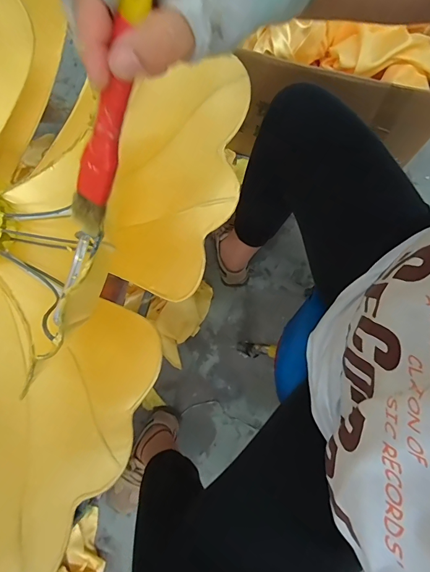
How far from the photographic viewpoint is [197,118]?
1.348 ft

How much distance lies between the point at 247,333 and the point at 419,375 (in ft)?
2.25

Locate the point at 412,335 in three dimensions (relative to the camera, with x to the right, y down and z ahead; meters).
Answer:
(0.128, 0.031, 0.243)

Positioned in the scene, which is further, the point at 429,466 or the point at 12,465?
the point at 12,465

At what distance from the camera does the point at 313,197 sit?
0.62m

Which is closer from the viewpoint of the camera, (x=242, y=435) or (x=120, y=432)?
(x=120, y=432)

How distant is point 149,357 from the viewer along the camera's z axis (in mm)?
441

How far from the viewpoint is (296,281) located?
938 millimetres

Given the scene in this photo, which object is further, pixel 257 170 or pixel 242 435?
pixel 242 435

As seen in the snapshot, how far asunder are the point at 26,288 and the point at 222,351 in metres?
0.52

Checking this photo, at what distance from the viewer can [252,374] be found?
905 mm

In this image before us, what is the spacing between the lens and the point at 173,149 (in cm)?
44.9

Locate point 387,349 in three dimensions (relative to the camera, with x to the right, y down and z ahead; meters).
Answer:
(0.122, 0.045, 0.266)

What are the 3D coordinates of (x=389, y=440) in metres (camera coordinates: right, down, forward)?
(0.108, 0.095, 0.235)

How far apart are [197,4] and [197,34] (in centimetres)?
1.2

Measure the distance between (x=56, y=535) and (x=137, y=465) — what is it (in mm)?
390

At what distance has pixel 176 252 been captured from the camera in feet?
1.55

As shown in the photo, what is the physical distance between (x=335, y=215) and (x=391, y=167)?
10.9cm

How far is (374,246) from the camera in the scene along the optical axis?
23.45 inches

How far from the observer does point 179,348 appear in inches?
35.56

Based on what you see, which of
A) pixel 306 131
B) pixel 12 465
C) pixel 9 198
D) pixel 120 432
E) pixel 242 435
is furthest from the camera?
pixel 242 435

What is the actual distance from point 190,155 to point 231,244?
0.43m

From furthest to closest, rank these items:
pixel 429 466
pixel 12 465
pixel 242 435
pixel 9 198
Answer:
pixel 242 435 → pixel 9 198 → pixel 12 465 → pixel 429 466
